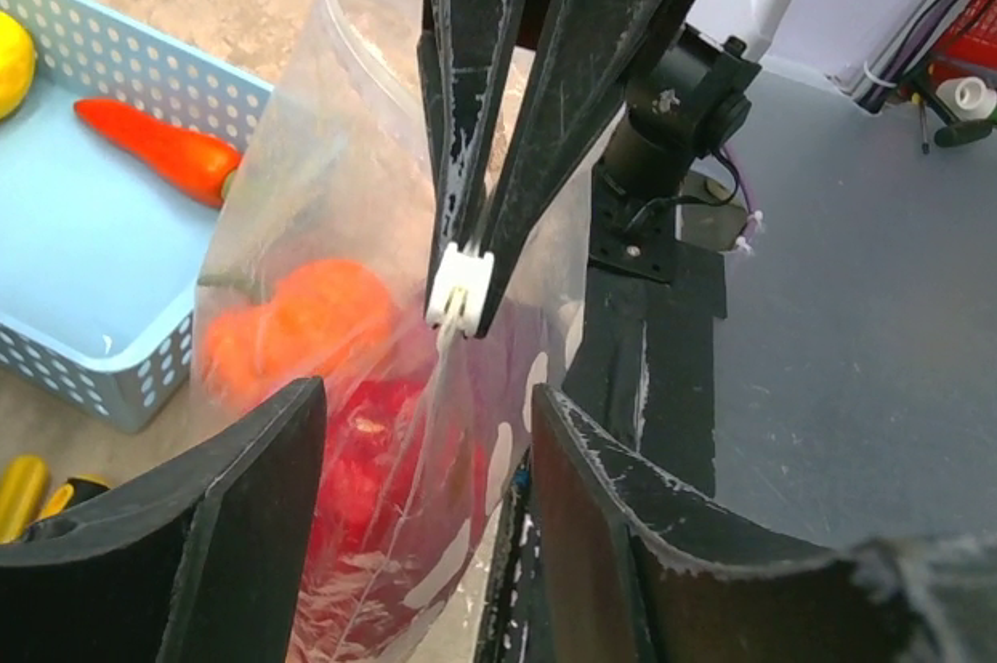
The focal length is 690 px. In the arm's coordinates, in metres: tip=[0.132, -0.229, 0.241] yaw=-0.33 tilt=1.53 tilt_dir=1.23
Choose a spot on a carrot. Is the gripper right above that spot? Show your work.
Carrot: pixel (194, 159)
Where the gripper would land: (350, 641)
Offset right in the picture ~ -0.130 m
Offset up in the picture ~ 0.265 m
Picture right, in the arm's axes = (cos(yaw), sin(yaw)) = (cos(-0.33), sin(-0.33)) = (0.946, -0.324)
Picture up, in the arm's axes = (-sin(yaw), cos(yaw)) = (0.324, 0.946)
Move = offset right * picture right + offset up * picture up = -0.130 * (0.946, -0.324) + 0.265 * (0.324, 0.946) = (-0.037, 0.293) m
New position = tip + move = (0.132, -0.229) + (-0.037, 0.293) = (0.095, 0.064) m
Distance to move = sqrt((-0.037)**2 + 0.293**2) = 0.295 m
Lined up (within 0.02 m)? 0.295 >= 0.02, so no
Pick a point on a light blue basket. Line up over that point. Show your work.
Light blue basket: pixel (48, 266)
Where the gripper would land: (350, 641)
Offset right in the picture ~ -0.198 m
Offset up in the picture ~ 0.190 m
Picture right, in the arm's axes = (cos(yaw), sin(yaw)) = (cos(-0.33), sin(-0.33)) = (0.946, -0.324)
Picture up, in the arm's axes = (-sin(yaw), cos(yaw)) = (0.324, 0.946)
Move = offset right * picture right + offset up * picture up = -0.198 * (0.946, -0.324) + 0.190 * (0.324, 0.946) = (-0.126, 0.244) m
New position = tip + move = (0.132, -0.229) + (-0.126, 0.244) = (0.006, 0.015) m
Distance to move = sqrt((-0.126)**2 + 0.244**2) = 0.275 m
Lined up before moving (within 0.02 m)? 0.275 >= 0.02, so no
